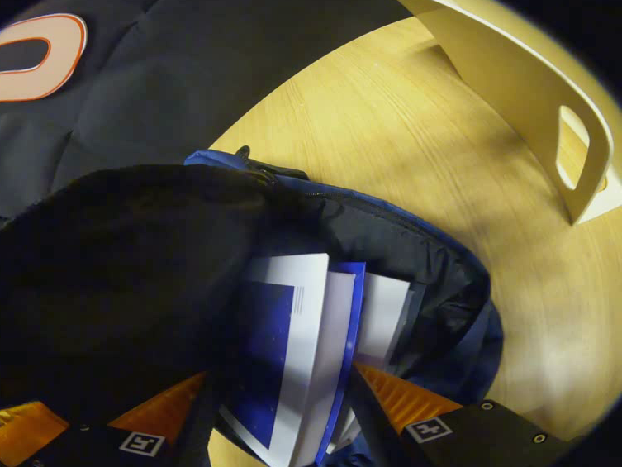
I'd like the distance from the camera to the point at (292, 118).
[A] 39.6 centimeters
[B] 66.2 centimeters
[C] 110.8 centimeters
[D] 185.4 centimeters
[A]
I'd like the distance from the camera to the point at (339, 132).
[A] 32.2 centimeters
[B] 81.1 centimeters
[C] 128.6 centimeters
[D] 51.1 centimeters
[A]
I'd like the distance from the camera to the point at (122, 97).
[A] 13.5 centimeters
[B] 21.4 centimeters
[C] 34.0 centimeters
[C]
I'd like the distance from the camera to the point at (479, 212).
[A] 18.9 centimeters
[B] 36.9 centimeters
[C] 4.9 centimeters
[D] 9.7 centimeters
[A]
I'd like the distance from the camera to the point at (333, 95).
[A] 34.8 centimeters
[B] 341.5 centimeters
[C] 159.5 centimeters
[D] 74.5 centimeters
[A]
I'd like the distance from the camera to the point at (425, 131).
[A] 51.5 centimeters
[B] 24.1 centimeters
[B]
